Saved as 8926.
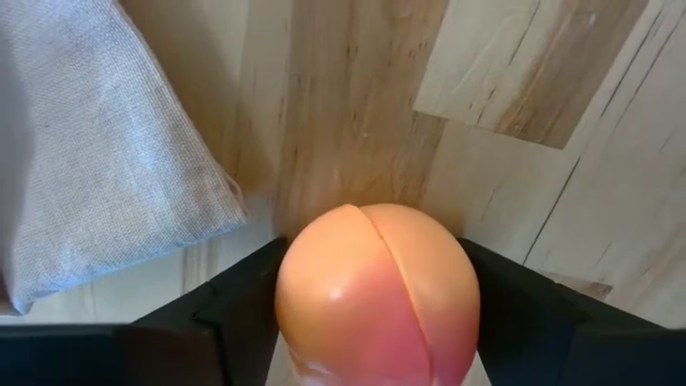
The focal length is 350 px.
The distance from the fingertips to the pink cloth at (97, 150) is 3 inches.
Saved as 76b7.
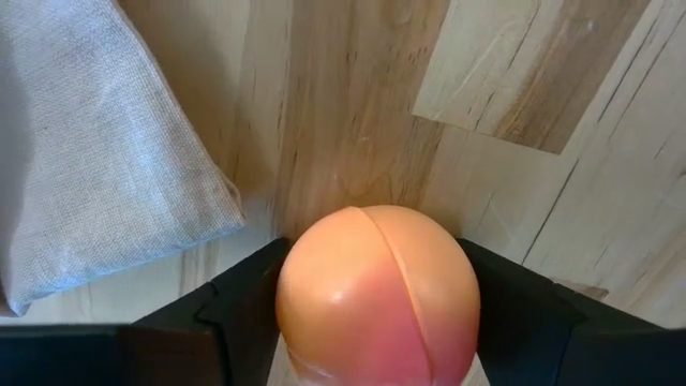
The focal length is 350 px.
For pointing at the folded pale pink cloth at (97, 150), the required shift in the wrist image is up.
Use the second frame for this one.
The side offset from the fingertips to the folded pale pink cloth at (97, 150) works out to 3 inches to the left.
